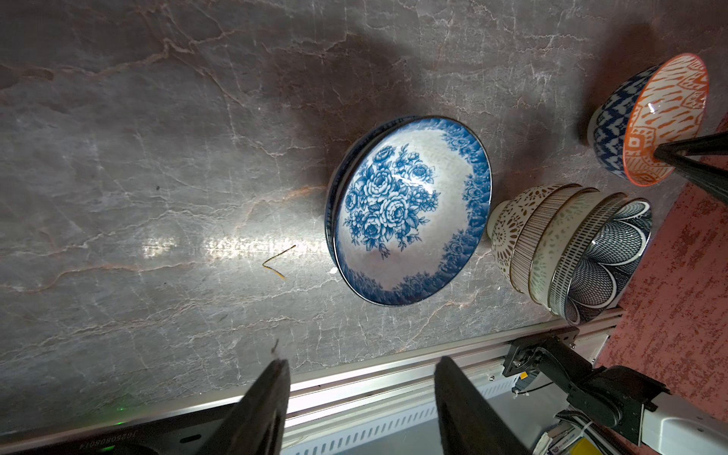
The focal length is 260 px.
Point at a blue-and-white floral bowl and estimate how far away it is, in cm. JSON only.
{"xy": [413, 204], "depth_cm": 21.2}
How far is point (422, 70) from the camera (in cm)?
20.5
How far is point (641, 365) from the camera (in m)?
0.58
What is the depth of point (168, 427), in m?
0.22
